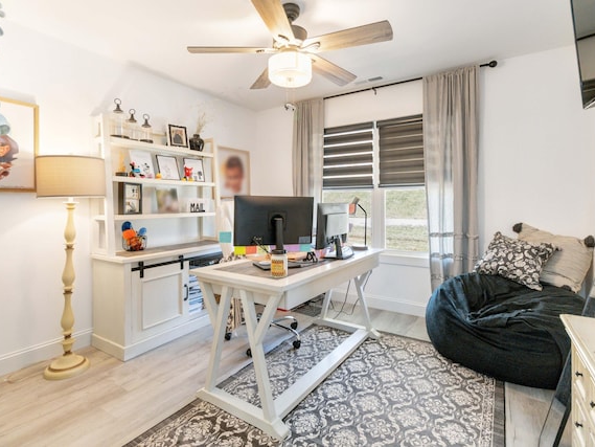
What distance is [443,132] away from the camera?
3.24m

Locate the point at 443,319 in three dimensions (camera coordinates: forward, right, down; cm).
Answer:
(244, 111, 73)

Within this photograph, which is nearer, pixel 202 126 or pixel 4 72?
pixel 4 72

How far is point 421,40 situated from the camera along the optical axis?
2.65 metres

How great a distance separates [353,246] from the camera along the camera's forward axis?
9.91 ft

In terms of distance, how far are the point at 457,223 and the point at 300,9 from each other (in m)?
2.36

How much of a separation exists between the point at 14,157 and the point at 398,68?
3397mm

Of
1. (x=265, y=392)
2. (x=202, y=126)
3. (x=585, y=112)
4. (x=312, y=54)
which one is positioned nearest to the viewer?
(x=265, y=392)

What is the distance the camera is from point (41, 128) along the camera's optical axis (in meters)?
2.42

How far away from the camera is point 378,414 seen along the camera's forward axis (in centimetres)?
190

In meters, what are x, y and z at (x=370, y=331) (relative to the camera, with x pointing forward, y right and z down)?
(2.93, 0.67, 0.99)

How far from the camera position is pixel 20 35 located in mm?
2278

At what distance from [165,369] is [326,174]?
2.79m

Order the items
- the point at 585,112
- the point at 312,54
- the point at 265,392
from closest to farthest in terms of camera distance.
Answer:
the point at 265,392 → the point at 312,54 → the point at 585,112

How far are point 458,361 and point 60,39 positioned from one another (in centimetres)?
398

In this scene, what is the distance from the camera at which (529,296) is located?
8.46 ft

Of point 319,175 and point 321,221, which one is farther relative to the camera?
point 319,175

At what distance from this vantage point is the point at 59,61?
8.22 ft

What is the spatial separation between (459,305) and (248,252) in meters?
1.74

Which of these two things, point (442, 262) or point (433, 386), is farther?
point (442, 262)

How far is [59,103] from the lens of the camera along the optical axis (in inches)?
99.1

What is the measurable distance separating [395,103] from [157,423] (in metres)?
3.62

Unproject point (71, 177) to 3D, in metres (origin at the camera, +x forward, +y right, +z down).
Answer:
(2.21, -1.61, -0.33)
